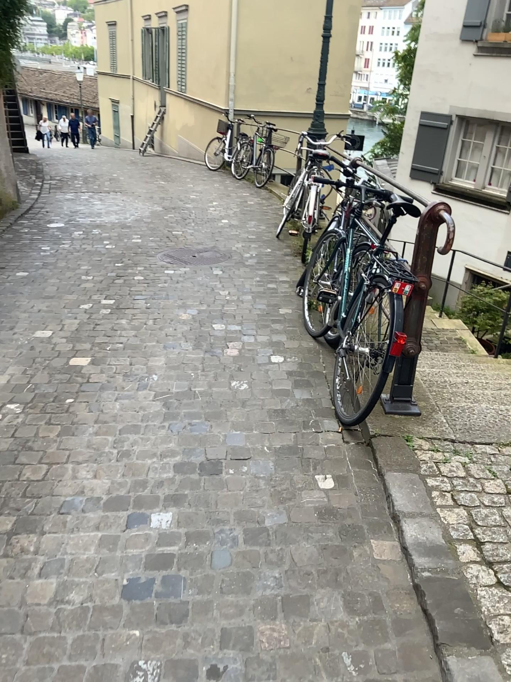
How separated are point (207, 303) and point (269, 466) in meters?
2.04

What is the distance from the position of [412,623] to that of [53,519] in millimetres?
1237

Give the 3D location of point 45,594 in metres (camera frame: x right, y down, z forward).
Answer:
(-0.63, 0.79, 1.71)

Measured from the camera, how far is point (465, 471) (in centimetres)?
223

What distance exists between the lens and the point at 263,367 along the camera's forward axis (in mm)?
3174

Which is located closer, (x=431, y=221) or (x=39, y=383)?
(x=431, y=221)

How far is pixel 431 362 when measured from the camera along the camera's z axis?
3924 millimetres

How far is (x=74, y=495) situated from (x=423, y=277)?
1.67m

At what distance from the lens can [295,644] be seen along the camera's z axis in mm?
1555

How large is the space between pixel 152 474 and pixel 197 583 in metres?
0.59

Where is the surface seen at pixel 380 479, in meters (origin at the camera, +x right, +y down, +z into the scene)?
(0.50, 0.57, 2.21)

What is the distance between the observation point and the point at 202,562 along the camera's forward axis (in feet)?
5.98

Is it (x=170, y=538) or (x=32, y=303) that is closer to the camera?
(x=170, y=538)

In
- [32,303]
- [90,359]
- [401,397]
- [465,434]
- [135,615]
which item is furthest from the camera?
[32,303]

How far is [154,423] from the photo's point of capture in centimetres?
260

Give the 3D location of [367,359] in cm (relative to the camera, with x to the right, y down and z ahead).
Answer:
(53, 12, 266)

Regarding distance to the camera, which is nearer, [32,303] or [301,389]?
[301,389]

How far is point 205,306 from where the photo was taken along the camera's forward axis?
411 cm

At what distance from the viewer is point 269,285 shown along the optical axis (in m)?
4.65

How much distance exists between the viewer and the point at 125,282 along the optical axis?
457 centimetres

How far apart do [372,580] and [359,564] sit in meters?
0.07

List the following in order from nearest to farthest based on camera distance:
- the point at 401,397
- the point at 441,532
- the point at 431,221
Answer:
1. the point at 441,532
2. the point at 431,221
3. the point at 401,397

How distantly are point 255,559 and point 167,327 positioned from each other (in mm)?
2104
